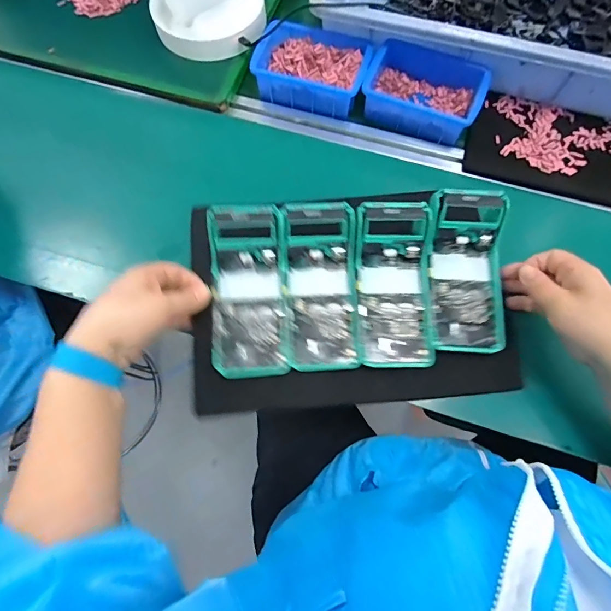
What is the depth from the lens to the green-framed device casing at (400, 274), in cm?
42.3
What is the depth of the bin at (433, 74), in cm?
51.5
